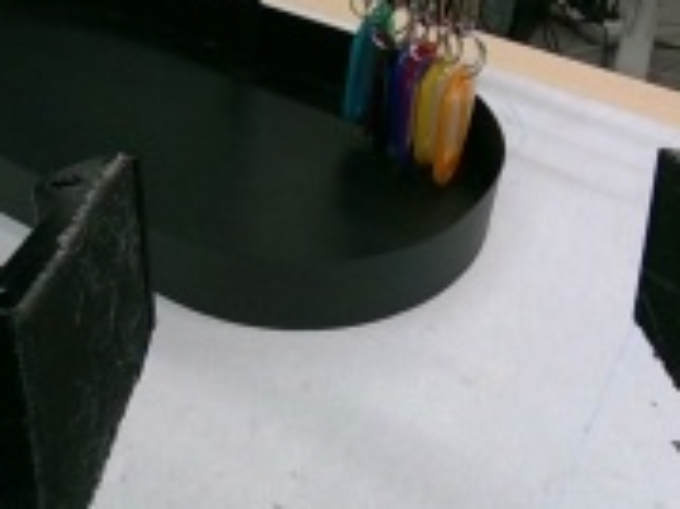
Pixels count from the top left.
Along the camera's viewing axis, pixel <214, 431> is 24 cm out.
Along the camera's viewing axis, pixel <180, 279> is 27 cm out.
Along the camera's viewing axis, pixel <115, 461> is 23 cm out.
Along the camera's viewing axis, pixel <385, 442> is 24 cm out.
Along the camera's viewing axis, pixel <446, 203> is 32 cm out.
